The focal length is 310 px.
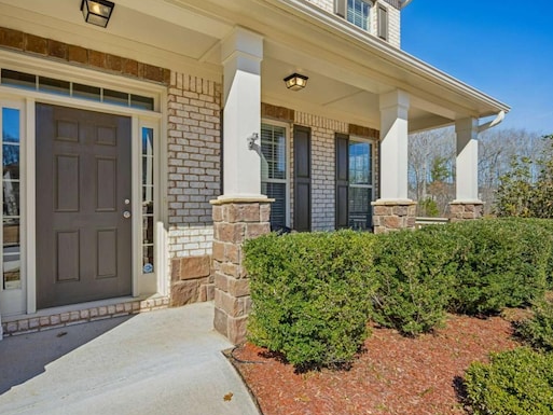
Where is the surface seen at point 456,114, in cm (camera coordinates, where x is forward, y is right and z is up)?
(557, 305, 157)

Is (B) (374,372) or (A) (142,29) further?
(A) (142,29)

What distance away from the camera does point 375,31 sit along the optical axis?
6651 mm

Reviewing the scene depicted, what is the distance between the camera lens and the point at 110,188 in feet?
10.6

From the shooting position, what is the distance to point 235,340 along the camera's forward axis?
8.48 feet

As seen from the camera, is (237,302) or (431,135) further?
(431,135)

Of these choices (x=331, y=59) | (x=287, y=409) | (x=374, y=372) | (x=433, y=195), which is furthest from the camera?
(x=433, y=195)

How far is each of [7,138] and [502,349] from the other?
4.70 meters

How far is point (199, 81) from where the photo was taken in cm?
367

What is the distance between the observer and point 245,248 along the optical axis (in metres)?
2.48

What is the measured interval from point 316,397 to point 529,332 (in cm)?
213

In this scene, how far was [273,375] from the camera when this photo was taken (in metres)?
2.14

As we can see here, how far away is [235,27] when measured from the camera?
2.74m

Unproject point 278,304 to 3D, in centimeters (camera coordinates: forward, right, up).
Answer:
(215, 1, -67)

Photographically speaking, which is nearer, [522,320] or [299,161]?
[522,320]

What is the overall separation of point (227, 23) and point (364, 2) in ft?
17.1

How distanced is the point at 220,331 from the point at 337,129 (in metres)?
4.20

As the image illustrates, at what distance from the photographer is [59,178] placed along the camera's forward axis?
116 inches

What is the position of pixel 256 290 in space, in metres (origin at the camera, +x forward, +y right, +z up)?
(2.33, -0.16, -0.62)

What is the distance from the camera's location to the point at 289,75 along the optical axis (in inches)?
153

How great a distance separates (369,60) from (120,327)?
3.89m

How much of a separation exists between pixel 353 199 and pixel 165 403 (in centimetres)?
501

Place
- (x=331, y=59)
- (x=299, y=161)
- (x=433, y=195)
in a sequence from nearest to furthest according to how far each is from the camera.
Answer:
(x=331, y=59) → (x=299, y=161) → (x=433, y=195)
